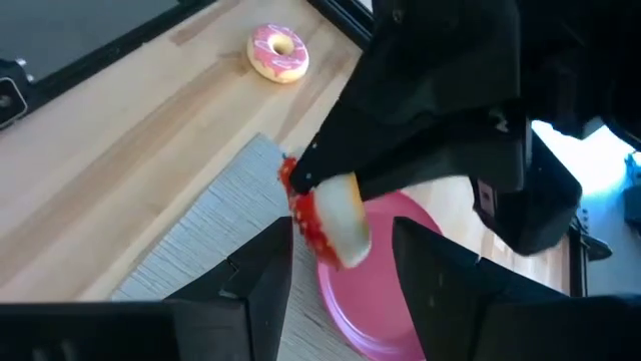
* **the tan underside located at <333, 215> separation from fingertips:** 1.4 cm
